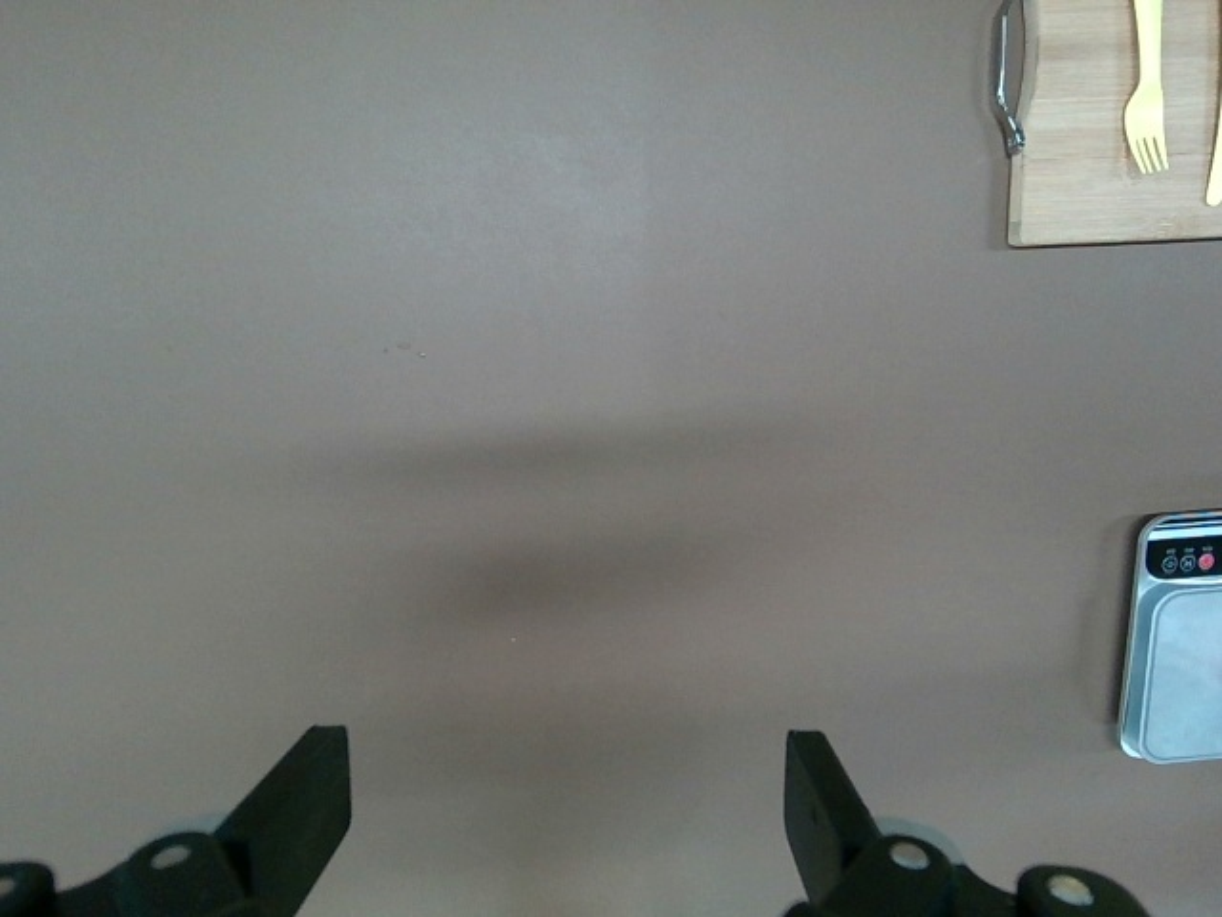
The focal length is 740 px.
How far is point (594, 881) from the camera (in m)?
0.60
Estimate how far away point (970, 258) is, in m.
0.51
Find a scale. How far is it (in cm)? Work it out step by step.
Pixel: (1173, 663)
Opposite edges: (1170, 514), (1170, 763)
Size in the image = 763 − 514 = 249 px
Actual size ≈ 19.8 cm
Distance = focal length × actual size ÷ size in the image = 740 × 19.8 ÷ 249 = 58.8 cm
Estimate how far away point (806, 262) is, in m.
0.50
